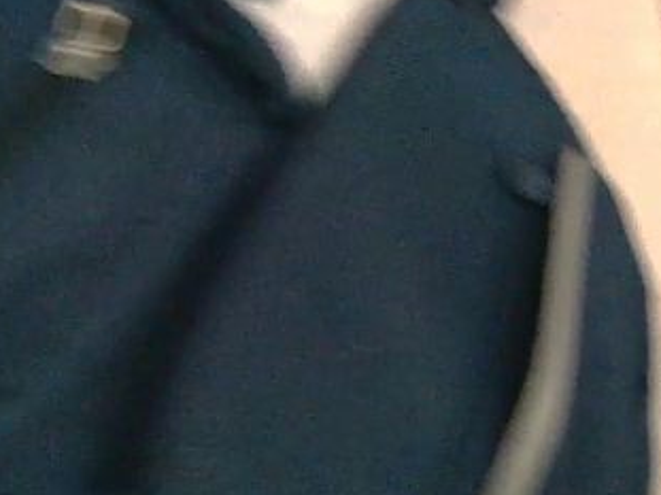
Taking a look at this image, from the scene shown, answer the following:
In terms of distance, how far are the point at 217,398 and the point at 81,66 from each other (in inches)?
3.40

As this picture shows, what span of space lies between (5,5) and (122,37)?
3.0 centimetres

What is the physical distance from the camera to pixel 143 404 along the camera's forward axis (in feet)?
0.62

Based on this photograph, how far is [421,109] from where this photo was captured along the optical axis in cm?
27.7

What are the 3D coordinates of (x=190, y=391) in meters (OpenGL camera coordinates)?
(-0.033, -0.034, -0.194)

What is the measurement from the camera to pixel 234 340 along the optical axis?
0.675ft

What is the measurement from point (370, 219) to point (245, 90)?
52mm

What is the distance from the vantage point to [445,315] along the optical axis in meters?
0.26

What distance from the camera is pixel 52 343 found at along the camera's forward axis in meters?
0.18

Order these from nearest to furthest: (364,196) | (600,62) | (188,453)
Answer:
(188,453), (364,196), (600,62)

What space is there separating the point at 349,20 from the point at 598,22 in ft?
1.05

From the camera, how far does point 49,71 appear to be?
19.6cm

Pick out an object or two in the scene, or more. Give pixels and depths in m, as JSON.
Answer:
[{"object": "navy fabric", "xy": [277, 351], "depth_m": 0.213}]

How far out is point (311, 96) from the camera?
0.24 m

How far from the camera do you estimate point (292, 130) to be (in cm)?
23.7

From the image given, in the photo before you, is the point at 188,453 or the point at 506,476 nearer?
the point at 188,453

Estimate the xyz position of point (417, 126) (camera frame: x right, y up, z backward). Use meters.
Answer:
(0.028, 0.039, -0.272)

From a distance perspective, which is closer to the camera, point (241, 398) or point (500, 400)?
point (241, 398)
